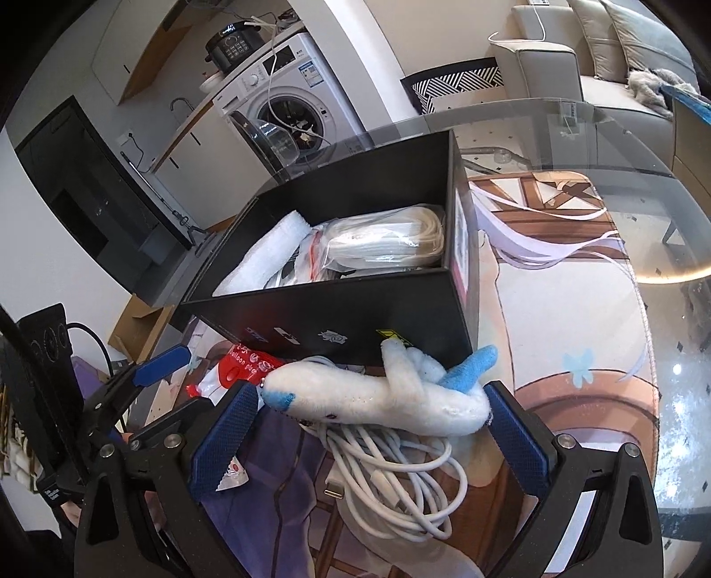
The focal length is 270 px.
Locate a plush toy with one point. (382, 400)
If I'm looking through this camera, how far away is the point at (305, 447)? 5.6 in
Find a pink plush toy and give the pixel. I don't see any pink plush toy in this image.
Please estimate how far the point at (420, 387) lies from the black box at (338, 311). 1.7 in
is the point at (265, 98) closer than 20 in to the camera No
